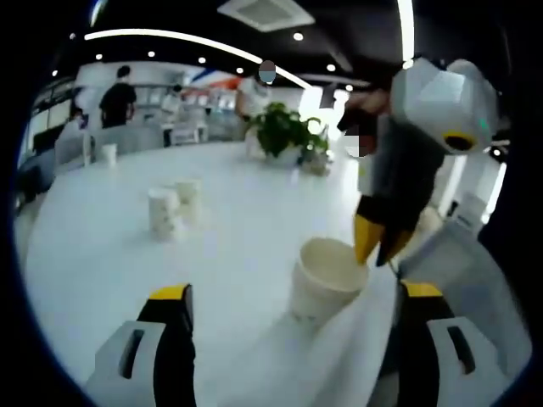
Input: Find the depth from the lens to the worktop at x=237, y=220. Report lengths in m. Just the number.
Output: 0.370
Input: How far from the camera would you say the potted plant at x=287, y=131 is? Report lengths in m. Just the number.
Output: 0.723
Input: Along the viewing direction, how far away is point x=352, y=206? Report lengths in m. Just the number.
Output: 0.596
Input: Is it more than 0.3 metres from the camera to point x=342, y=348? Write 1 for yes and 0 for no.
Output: 0
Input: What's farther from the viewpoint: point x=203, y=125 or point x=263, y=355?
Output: point x=203, y=125
